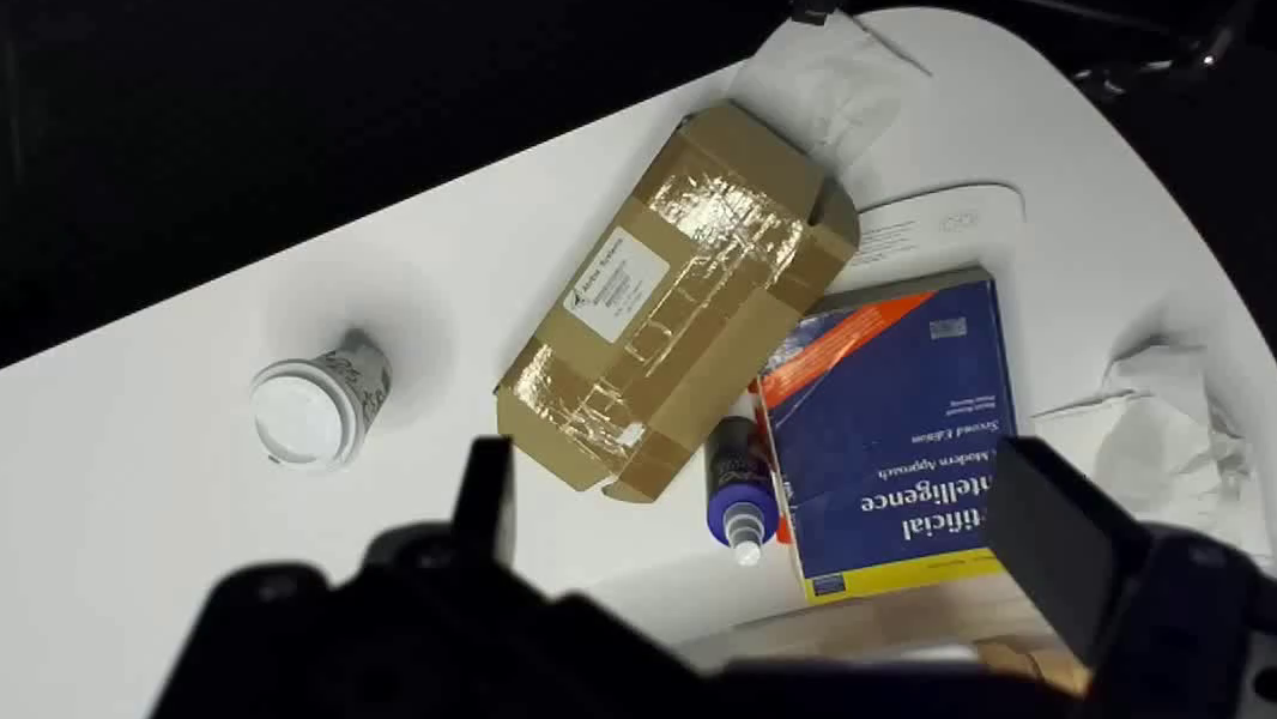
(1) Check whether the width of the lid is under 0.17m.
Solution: yes
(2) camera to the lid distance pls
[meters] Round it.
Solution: 0.65m from the camera.
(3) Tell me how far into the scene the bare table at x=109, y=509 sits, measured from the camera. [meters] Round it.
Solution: That's 0.84m.
